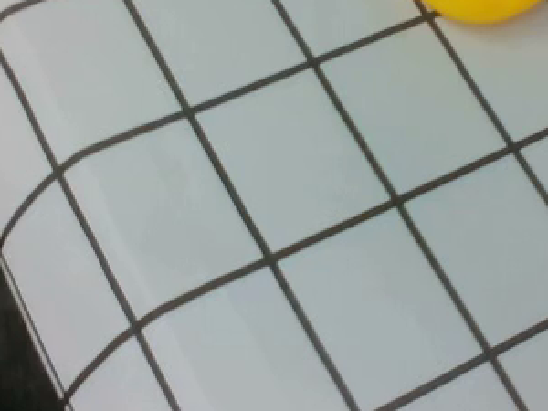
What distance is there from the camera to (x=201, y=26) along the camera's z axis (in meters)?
0.383

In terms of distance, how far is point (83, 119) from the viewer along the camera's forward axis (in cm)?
36.3

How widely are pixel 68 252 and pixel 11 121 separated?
0.162 feet

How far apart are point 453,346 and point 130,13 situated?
0.157 m

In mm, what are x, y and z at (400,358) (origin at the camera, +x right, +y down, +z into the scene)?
(40, 48, 348)

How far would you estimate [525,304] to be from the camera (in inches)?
14.23

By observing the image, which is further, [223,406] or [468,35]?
[468,35]

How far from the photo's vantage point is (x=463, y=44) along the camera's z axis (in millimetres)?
398

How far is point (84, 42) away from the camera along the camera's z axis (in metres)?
0.374

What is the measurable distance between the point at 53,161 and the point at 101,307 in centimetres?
5.1

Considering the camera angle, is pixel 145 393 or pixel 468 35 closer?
pixel 145 393

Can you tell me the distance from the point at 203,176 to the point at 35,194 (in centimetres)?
5.4

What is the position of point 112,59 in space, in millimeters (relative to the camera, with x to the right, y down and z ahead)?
(-54, -49, 373)

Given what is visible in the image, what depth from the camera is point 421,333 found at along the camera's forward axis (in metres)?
0.352

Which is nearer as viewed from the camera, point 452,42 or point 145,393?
point 145,393

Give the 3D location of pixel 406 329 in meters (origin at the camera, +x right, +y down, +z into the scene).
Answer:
(0.042, 0.040, 0.352)

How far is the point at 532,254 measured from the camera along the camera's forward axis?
0.369 metres

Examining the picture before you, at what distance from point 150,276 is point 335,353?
0.062 m

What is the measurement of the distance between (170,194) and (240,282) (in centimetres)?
3.7

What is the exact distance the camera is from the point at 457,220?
0.370m

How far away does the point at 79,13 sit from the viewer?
0.378m
